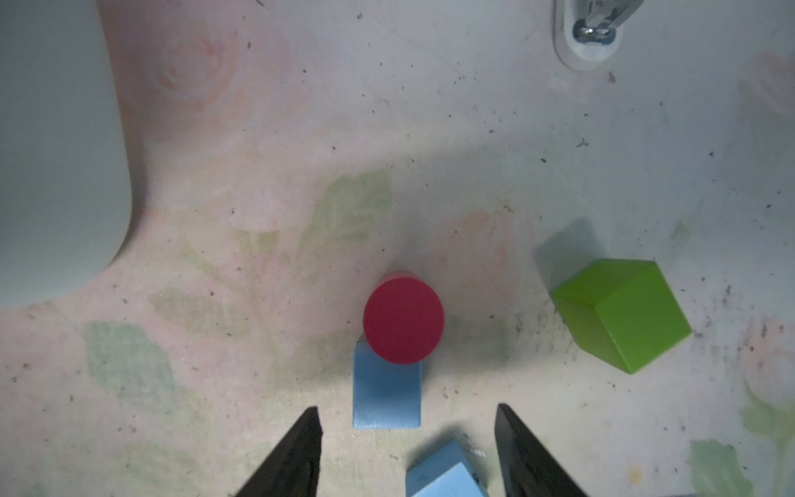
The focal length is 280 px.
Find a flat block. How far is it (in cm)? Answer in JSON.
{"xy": [386, 396], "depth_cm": 11.7}
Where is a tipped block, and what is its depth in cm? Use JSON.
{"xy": [445, 475], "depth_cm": 12.0}
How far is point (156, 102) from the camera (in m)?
0.12
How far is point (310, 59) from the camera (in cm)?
12.7
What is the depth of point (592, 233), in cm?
13.6
